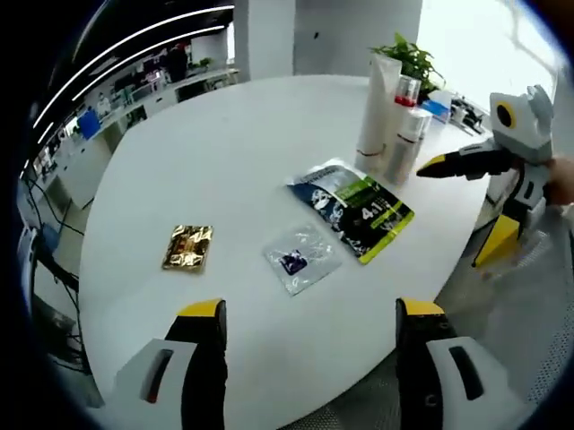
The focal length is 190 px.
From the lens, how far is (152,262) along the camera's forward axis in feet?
0.59

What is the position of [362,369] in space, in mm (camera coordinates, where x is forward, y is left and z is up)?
(127, -51, -134)

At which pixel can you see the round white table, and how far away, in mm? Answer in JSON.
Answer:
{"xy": [224, 161], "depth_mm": 306}

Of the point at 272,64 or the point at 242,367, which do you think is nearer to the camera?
the point at 242,367

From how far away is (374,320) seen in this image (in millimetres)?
157

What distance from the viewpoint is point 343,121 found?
432mm

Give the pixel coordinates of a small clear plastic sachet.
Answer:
(300, 258)

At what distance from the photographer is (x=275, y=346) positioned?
14.2 centimetres

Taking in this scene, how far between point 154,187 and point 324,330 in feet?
1.17

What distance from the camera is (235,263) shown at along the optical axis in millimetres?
191

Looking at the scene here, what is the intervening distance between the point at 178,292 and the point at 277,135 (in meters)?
0.34

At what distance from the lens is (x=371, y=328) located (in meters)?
0.15

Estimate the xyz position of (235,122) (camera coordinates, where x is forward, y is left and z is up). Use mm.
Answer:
(420, 182, 255)

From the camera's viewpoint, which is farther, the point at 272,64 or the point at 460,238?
the point at 272,64

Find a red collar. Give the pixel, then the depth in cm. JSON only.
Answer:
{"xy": [405, 99], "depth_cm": 21.2}

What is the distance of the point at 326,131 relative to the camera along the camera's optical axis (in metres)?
0.39

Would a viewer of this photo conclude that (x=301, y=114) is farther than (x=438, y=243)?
Yes

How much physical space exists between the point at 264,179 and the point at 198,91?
320.9cm

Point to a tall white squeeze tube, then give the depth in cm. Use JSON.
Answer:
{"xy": [378, 103], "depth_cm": 20.3}

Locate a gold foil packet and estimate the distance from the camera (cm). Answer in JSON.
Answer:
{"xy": [188, 248], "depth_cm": 19.6}

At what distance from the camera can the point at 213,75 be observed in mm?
1596

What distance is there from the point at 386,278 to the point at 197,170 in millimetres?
334
